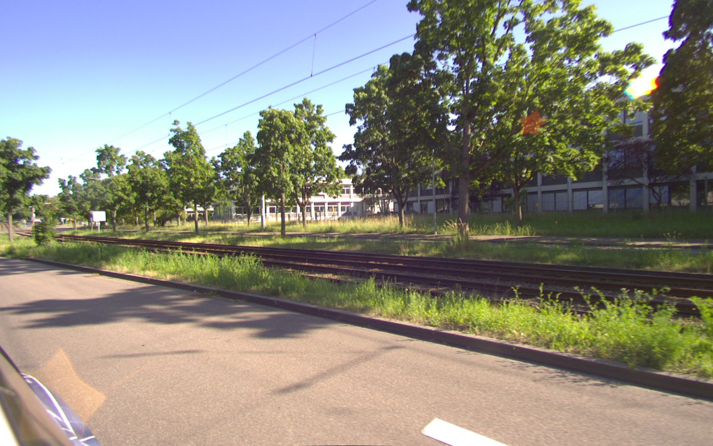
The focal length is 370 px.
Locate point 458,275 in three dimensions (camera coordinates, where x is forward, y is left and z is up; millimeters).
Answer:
(10478, -3041, -1466)

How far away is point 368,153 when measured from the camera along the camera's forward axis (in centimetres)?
3376

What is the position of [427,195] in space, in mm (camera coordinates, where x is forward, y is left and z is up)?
(62530, -12875, 4270)

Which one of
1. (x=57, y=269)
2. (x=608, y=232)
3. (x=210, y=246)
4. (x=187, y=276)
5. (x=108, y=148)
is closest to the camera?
(x=187, y=276)

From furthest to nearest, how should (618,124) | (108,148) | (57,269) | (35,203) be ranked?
(108,148) → (35,203) → (57,269) → (618,124)

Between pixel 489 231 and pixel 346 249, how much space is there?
41.9 feet

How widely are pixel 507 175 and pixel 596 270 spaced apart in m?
16.7

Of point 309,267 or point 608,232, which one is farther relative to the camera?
point 608,232

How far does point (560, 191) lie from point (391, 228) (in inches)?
912

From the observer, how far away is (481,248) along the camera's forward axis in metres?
14.3

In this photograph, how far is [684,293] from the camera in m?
7.35

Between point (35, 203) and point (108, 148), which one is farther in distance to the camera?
point (108, 148)

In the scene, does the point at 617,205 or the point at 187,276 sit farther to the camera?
the point at 617,205

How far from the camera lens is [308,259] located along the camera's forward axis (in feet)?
48.6

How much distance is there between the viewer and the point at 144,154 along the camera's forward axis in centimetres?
3950

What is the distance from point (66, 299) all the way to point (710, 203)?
147ft

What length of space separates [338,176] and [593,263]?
107ft

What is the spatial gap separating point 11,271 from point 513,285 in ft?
54.4

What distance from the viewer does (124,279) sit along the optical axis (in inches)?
408

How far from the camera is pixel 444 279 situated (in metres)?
9.83

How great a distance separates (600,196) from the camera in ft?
131

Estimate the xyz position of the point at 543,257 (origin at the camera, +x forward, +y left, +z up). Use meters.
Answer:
(12.14, -6.32, -1.14)

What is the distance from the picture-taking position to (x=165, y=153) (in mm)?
64734
